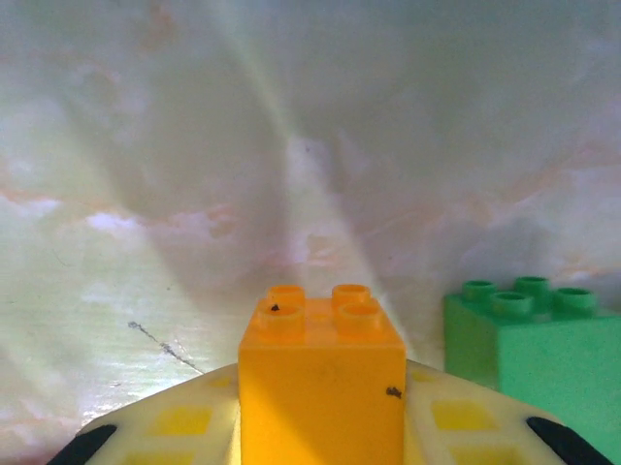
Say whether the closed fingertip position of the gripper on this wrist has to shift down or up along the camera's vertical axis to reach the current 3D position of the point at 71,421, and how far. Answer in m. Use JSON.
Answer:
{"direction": "down", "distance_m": 0.020}

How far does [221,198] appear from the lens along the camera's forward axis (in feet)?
0.361

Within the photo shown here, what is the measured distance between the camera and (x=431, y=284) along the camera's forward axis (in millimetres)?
116

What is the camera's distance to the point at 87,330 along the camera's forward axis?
0.110 metres

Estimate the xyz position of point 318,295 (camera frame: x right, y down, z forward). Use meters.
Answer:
(0.002, 0.019, 0.114)

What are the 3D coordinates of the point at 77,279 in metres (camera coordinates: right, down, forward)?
(-0.069, 0.014, 0.109)

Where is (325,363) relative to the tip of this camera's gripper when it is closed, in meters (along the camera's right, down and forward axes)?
(0.001, -0.013, -0.024)

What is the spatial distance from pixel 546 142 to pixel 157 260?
12.2 cm

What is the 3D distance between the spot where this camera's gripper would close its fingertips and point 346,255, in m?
0.037

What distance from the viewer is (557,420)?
0.204 feet

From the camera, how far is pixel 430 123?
0.368ft

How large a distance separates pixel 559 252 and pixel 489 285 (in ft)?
0.099

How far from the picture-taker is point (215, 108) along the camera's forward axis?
108 mm

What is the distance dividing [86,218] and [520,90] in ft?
0.439

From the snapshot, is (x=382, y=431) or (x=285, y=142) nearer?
(x=382, y=431)

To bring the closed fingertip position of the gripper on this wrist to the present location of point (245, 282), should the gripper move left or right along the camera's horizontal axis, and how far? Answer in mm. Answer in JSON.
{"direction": "left", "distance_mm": 22}

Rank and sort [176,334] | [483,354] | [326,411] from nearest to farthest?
[326,411], [483,354], [176,334]

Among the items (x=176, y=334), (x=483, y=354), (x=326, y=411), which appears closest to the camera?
(x=326, y=411)

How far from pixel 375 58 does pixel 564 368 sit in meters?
0.094

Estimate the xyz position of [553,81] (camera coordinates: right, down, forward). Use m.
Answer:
(0.073, -0.046, 0.113)

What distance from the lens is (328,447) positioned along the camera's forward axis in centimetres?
6.9

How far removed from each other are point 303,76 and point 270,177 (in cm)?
3.1

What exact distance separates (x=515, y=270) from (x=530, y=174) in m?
0.030

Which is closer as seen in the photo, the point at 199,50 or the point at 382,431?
the point at 382,431

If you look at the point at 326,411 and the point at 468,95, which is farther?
the point at 468,95

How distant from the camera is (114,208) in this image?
0.108 m

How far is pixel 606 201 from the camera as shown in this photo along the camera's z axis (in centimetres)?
11.7
